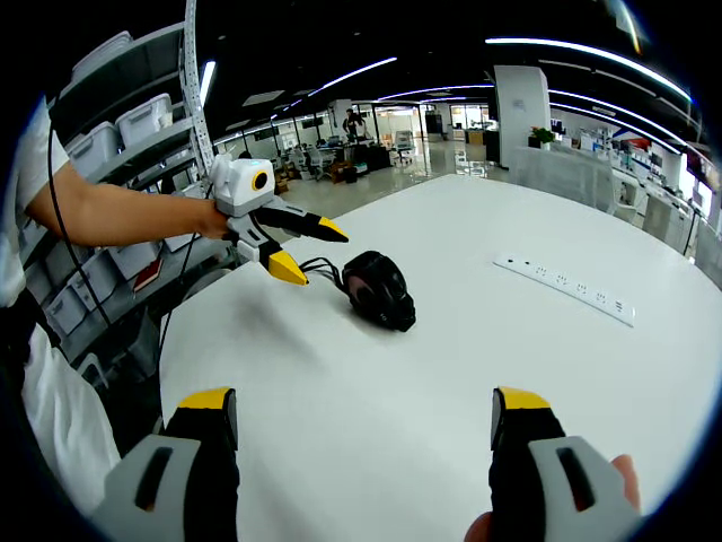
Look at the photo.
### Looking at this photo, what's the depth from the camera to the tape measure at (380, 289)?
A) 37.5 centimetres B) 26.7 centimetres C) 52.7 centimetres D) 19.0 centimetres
B

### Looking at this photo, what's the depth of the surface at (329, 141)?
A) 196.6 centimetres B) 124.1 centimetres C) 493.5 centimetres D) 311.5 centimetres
C

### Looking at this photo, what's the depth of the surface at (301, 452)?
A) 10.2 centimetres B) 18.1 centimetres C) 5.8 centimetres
B

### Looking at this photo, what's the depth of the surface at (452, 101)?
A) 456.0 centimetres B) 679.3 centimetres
A

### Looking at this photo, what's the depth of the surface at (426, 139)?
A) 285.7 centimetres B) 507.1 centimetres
B

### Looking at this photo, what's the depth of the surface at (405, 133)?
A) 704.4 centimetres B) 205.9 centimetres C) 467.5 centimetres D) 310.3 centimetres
C

